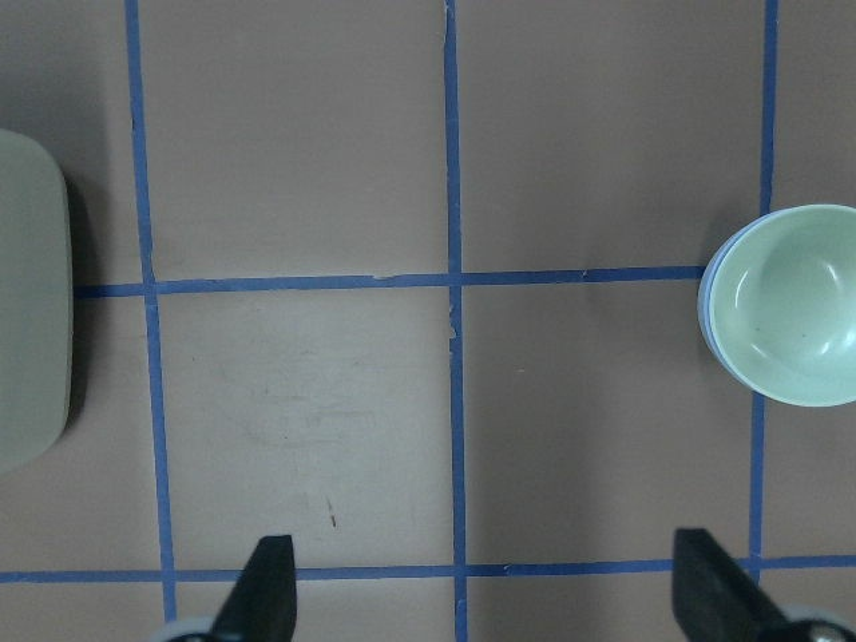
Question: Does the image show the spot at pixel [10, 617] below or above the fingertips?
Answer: Below.

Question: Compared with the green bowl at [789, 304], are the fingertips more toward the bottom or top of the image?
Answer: Bottom.

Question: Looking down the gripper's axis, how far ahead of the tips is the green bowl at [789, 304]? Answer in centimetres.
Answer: 32.6 centimetres.

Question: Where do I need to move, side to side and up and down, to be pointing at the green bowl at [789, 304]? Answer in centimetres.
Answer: Right: 26.7 centimetres, up: 3.8 centimetres.

